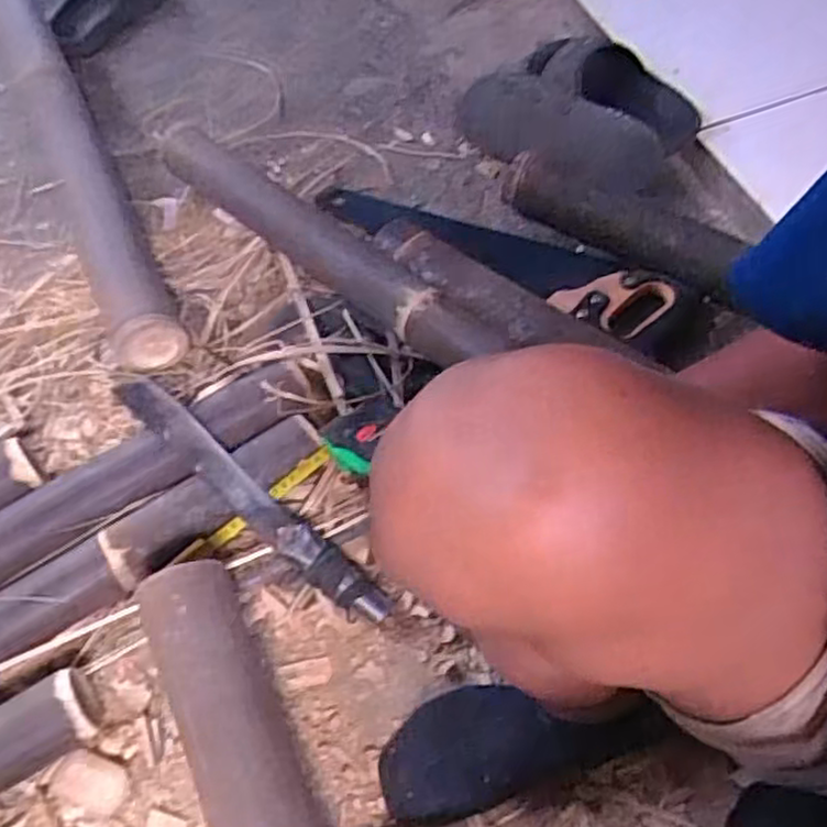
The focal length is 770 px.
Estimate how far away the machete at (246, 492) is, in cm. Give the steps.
Edge pixels: (121, 380), (384, 619)
Physical span ≈ 33.0 cm
Span in the image = √((384 - 121)² + (619 - 380)²) = 355 px
Distance from the camera = focal length · physical span / span in the image = 770 · 33.0 / 355 = 71.6 cm
